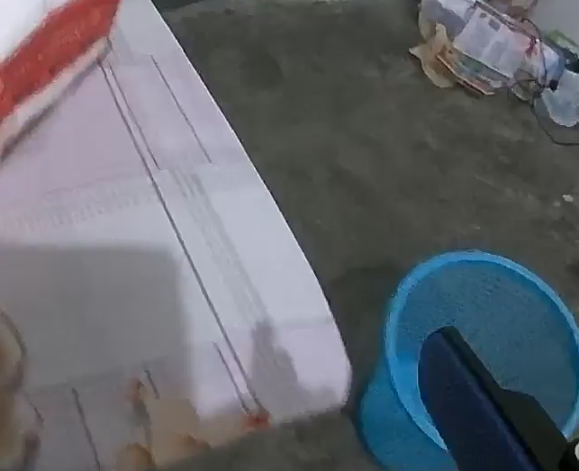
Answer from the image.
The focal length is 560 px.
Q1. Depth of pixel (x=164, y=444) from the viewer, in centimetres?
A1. 18.8

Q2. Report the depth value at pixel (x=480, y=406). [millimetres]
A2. 88

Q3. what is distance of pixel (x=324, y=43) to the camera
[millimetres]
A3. 1263

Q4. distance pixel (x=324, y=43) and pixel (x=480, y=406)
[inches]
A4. 50.0

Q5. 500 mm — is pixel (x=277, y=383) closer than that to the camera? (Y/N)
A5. Y.

